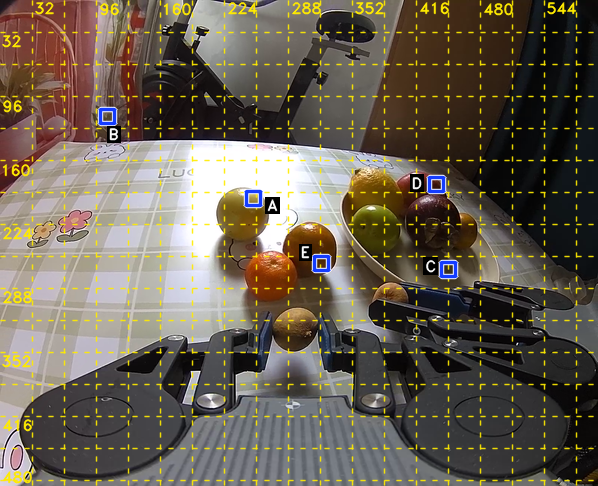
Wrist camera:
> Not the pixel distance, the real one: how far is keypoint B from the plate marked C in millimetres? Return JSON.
{"answer_mm": 993}
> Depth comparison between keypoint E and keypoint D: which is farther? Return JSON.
{"answer": "keypoint D"}
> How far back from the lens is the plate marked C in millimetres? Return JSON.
{"answer_mm": 264}
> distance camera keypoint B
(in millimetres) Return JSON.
{"answer_mm": 682}
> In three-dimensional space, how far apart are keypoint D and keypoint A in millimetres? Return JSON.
{"answer_mm": 211}
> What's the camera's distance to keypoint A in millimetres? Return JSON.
{"answer_mm": 228}
